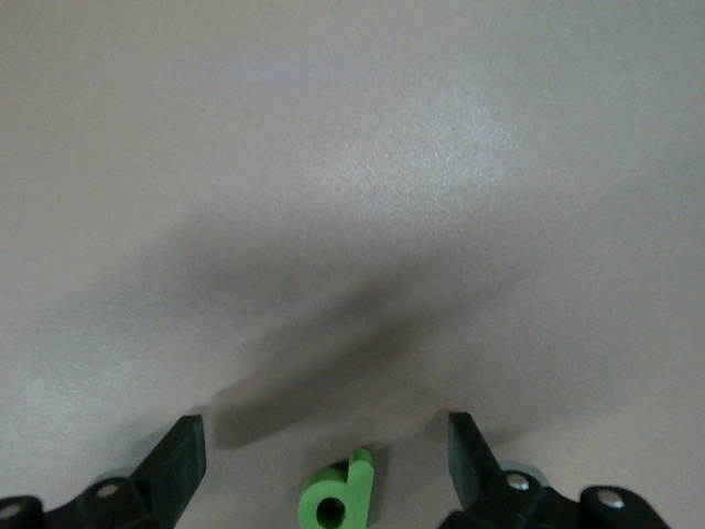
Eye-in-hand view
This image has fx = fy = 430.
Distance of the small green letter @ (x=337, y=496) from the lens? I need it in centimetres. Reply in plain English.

The camera sees the small green letter @ (x=337, y=496) at a depth of 14.6 centimetres.

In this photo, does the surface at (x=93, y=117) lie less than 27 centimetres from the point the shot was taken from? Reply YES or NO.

YES.

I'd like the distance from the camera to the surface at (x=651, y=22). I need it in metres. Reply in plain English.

From the lens, the surface at (x=651, y=22) is about 0.138 metres away.

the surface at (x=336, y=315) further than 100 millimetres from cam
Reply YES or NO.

YES.

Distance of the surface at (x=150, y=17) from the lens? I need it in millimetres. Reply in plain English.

In this image, the depth of the surface at (x=150, y=17) is roughly 142 millimetres.

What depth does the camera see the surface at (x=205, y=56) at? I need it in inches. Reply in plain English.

In this image, the depth of the surface at (x=205, y=56) is roughly 5.6 inches.

